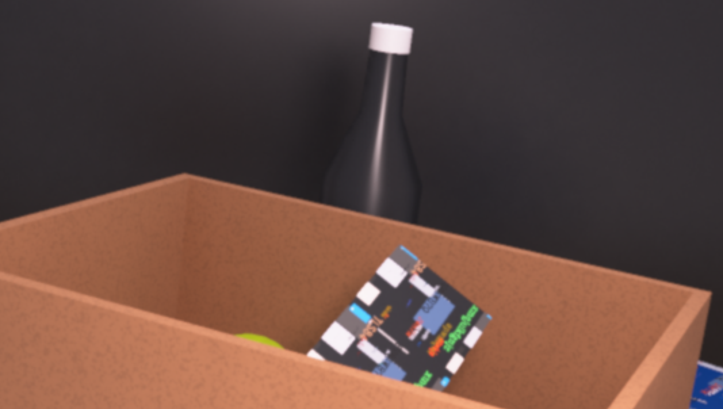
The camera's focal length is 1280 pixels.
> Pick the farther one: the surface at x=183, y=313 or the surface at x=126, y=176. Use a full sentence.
Seen from the camera, of the surface at x=183, y=313 and the surface at x=126, y=176 the further one is the surface at x=126, y=176.
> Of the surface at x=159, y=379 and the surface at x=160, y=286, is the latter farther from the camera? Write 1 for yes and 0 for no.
1
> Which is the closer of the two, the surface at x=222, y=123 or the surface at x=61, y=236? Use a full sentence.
The nearer to the camera, of the surface at x=222, y=123 and the surface at x=61, y=236, is the surface at x=61, y=236.
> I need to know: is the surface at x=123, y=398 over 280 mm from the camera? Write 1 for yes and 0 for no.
1
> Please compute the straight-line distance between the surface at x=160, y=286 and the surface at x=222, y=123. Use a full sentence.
The vector from the surface at x=160, y=286 to the surface at x=222, y=123 has a length of 353 mm.
